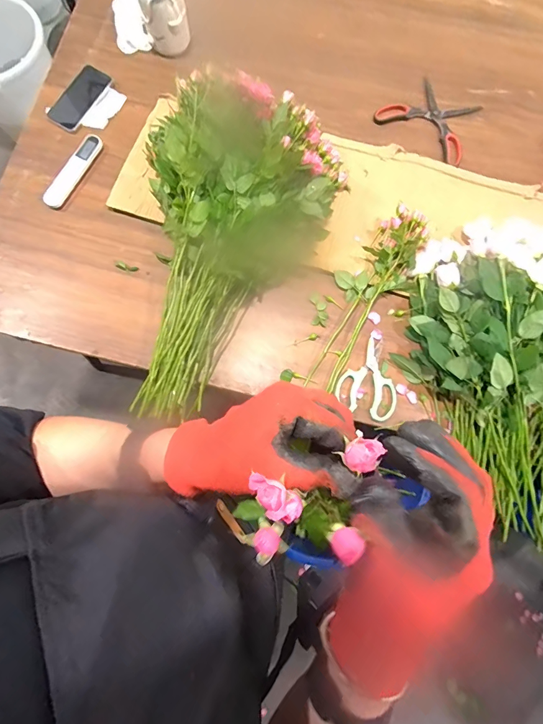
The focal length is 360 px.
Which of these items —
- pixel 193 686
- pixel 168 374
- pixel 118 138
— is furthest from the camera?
pixel 118 138

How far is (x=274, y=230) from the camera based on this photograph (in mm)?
643

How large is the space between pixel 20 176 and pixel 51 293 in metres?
0.282

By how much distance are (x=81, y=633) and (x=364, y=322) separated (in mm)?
620

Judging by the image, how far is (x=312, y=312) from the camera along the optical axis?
0.692 meters

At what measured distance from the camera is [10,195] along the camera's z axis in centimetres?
75.7

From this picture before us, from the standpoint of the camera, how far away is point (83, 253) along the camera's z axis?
0.741 m

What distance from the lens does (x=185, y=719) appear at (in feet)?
0.703

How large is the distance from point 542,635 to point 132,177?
75.69 inches

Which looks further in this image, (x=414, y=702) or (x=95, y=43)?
(x=414, y=702)

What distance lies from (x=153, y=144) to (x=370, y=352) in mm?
603

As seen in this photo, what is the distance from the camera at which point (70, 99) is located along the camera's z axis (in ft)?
2.594

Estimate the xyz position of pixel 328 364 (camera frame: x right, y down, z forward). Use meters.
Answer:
(0.110, 0.004, 0.684)

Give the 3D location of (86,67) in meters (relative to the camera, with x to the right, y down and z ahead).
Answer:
(-0.411, -0.654, 0.797)

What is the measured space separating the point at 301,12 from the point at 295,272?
2.381ft

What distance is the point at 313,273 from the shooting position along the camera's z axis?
69.1 centimetres

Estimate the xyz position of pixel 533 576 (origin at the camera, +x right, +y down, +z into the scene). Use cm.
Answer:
(95.6, 78.2, 130.7)

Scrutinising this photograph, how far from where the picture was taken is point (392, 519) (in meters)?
0.198

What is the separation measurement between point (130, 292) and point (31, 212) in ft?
0.926

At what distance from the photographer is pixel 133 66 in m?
0.830

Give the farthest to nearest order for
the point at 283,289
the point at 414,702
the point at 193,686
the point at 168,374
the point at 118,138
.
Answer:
1. the point at 414,702
2. the point at 118,138
3. the point at 283,289
4. the point at 168,374
5. the point at 193,686

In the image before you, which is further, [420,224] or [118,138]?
[118,138]
